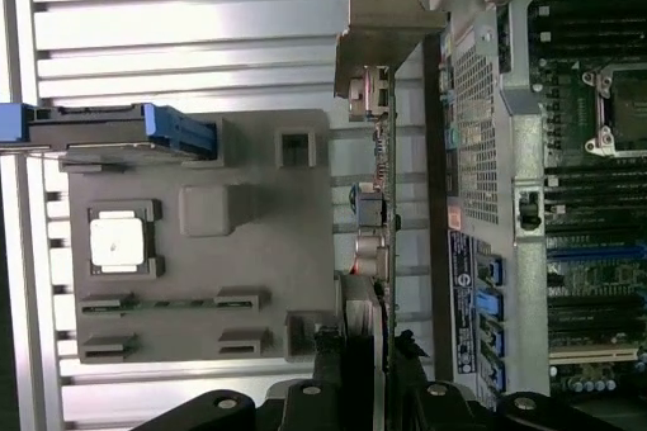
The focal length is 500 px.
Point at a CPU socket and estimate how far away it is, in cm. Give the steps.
Location: (643, 99)
Edge pixels: (641, 64), (645, 157)
Apparent size = √((645 − 641)² + (157 − 64)²) = 93 px
Real size ≈ 7.6 cm
Depth = focal length × real size / apparent size = 500 × 7.6 / 93 = 40.9 cm
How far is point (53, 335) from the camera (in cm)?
42.9
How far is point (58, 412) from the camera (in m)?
0.43
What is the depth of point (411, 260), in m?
0.43
